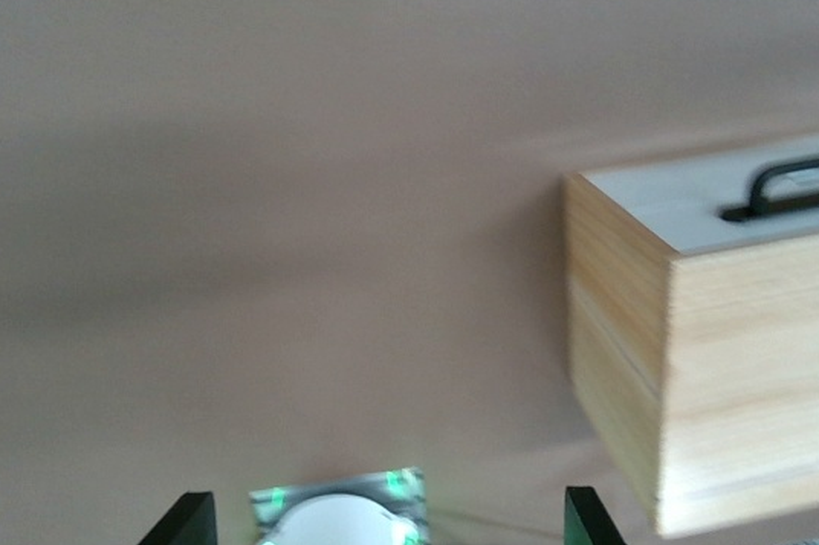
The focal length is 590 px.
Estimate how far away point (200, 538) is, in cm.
14.1
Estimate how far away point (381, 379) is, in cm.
62.6
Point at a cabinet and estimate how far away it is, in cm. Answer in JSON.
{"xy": [763, 362], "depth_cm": 41.3}
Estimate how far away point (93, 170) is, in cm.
49.4
